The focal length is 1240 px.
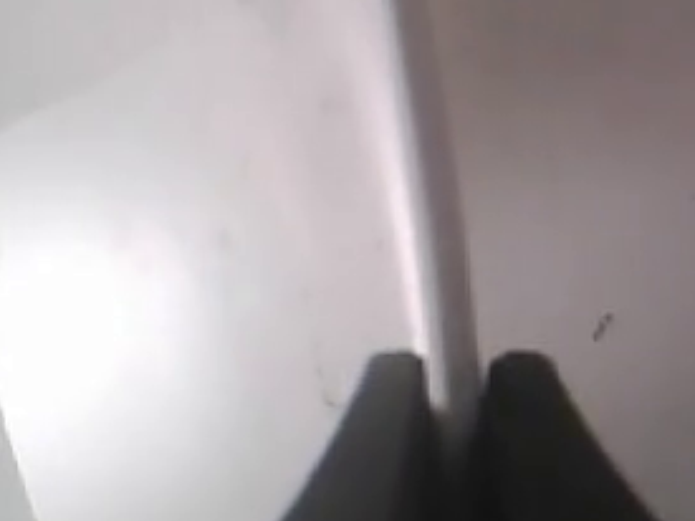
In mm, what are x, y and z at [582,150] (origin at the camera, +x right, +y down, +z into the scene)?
(68, -32, 355)

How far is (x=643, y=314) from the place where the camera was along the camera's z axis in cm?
33.0

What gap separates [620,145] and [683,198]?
0.082 feet

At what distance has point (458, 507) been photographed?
98 mm

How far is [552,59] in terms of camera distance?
370 millimetres

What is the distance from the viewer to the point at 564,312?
0.339m

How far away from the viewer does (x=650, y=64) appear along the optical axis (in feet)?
1.176

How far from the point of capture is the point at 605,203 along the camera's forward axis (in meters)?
0.346

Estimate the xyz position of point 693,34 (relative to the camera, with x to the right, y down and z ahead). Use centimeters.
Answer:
(10.2, -6.6, 35.7)

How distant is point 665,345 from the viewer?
0.325 meters

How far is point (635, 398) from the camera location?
0.323m

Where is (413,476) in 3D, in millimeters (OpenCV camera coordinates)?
(5, 17, 101)

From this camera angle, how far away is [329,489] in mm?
104
